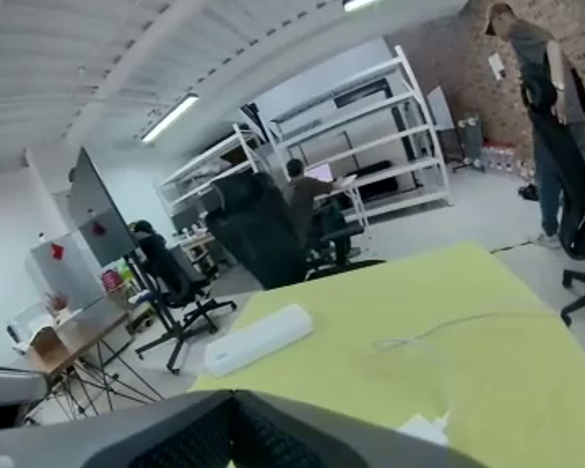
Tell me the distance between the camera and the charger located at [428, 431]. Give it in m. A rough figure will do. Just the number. 0.2
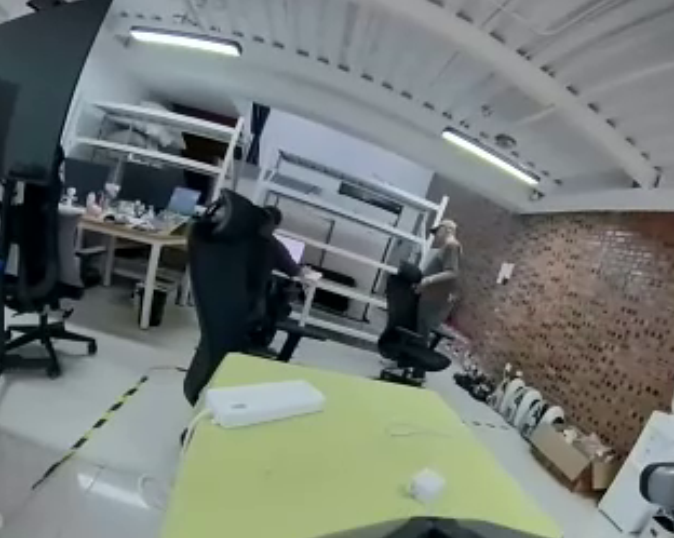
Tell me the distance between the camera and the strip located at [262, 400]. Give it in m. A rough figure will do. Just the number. 0.6
